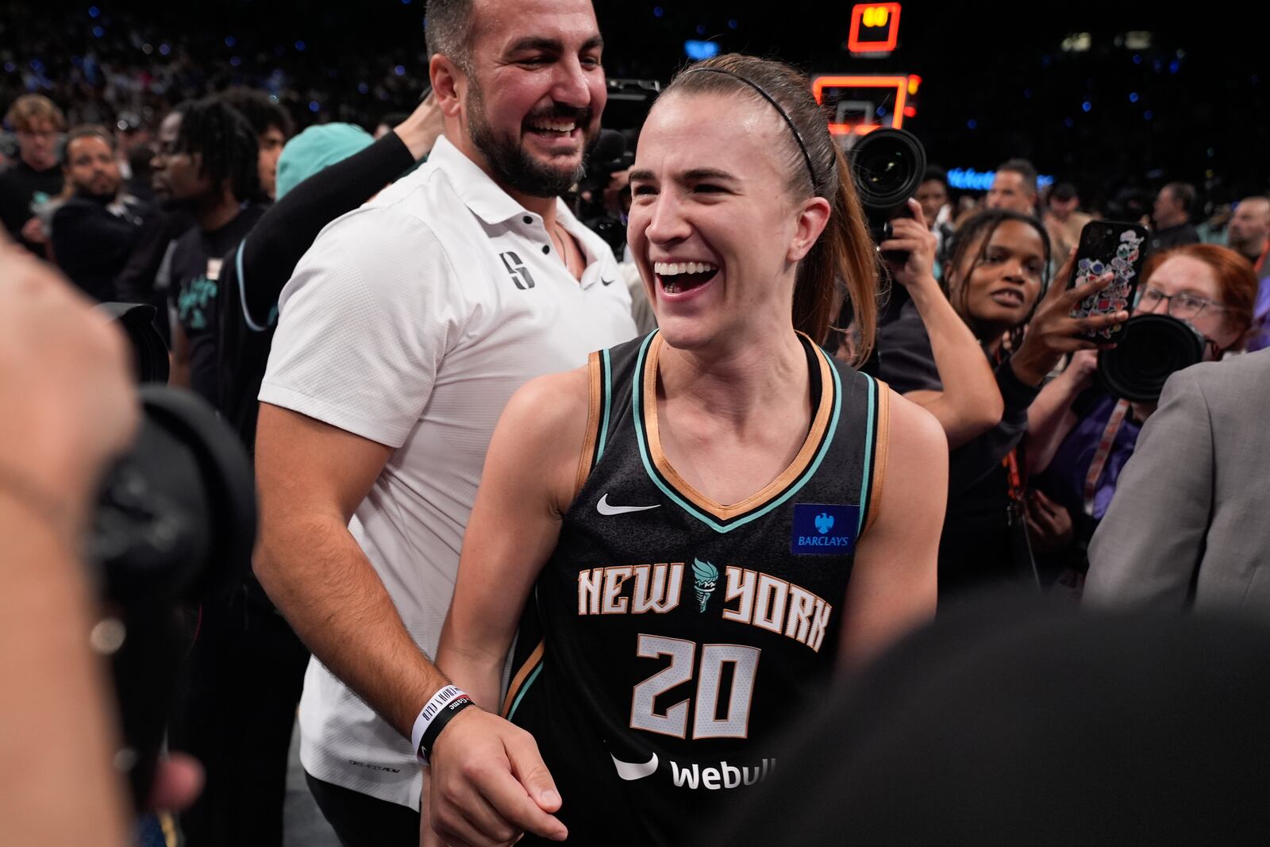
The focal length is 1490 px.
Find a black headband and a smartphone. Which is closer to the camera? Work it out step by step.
Black headband: at (774, 105), depth ≈ 152.4 cm
Smartphone: at (1105, 259), depth ≈ 217.4 cm
Compare the depths: 152.4 < 217.4
Answer: black headband
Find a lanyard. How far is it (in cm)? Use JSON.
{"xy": [1102, 453], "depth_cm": 228.6}
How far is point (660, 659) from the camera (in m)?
1.470
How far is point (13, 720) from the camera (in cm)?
83.9
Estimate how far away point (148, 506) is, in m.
0.896
